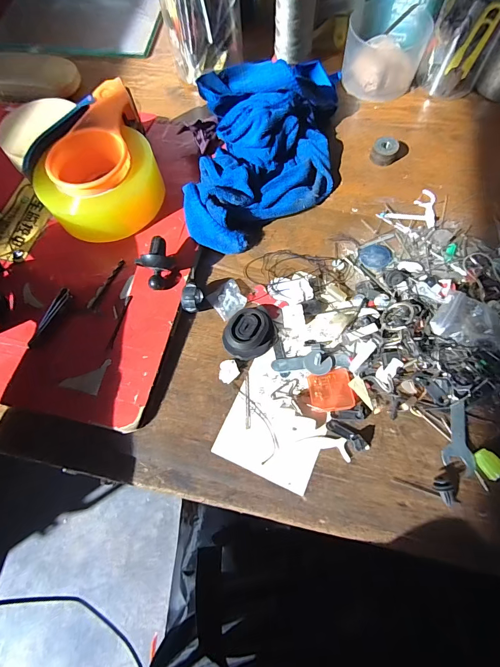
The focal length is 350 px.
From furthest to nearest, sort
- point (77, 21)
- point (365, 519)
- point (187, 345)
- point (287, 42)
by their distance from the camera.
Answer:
point (77, 21), point (287, 42), point (187, 345), point (365, 519)

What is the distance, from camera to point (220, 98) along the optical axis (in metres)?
0.382

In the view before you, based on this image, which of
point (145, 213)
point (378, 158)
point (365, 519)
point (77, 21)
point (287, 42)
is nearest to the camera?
point (365, 519)

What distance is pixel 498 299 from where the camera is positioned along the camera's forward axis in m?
0.324

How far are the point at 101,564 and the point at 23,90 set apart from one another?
39.88 inches

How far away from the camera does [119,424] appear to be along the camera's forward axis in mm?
294

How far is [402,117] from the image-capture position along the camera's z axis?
0.443 m

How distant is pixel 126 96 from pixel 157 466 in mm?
378

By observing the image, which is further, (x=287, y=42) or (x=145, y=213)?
(x=287, y=42)

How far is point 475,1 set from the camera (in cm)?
36.5

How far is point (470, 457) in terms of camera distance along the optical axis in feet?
0.901

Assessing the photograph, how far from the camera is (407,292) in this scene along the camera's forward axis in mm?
338

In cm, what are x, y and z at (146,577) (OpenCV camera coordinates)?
(-26.3, 61.7, 88.3)

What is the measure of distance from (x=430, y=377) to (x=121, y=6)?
735mm

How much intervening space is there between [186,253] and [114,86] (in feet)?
0.662

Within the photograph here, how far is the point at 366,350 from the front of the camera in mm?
315

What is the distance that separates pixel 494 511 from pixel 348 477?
0.108 meters

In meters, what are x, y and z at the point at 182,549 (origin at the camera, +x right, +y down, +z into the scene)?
(-0.090, 0.290, 0.469)

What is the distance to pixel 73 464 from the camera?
28.9cm

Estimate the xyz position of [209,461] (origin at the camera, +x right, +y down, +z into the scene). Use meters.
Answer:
(-0.033, 0.105, 0.287)

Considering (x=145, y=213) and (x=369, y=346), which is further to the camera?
(x=145, y=213)

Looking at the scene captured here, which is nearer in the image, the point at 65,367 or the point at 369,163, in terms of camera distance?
the point at 65,367

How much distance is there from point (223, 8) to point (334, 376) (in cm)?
45.3
